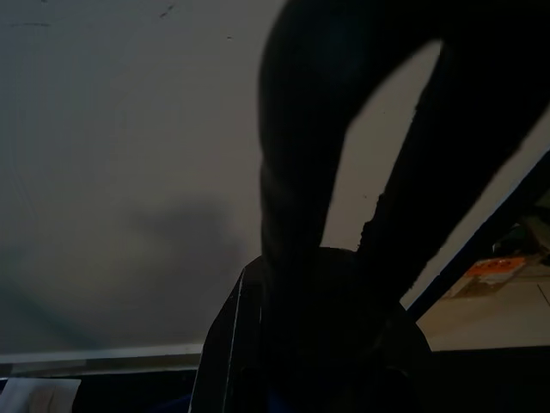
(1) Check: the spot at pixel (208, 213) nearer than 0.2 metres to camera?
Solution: no
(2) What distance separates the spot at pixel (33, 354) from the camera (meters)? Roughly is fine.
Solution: Estimated at 0.52 metres.
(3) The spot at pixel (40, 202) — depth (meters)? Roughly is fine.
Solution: Roughly 0.30 metres from the viewpoint.
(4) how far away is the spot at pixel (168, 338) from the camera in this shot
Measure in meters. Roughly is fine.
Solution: The camera is 0.52 metres from the spot at pixel (168, 338).
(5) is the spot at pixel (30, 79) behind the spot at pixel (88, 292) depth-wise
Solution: no
